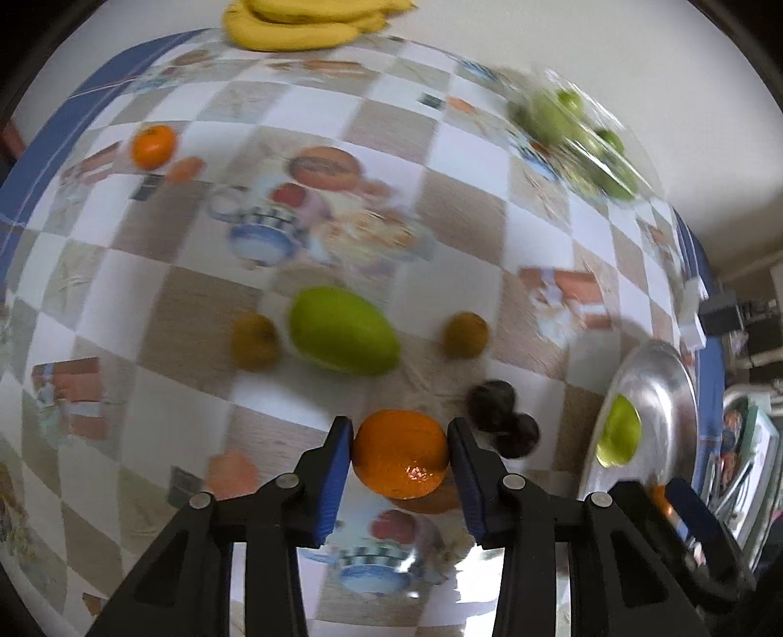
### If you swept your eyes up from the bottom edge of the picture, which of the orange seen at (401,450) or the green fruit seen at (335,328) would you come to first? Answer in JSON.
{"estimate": "the orange"}

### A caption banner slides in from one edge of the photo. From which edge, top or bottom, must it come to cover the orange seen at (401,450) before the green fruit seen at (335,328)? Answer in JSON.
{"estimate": "bottom"}

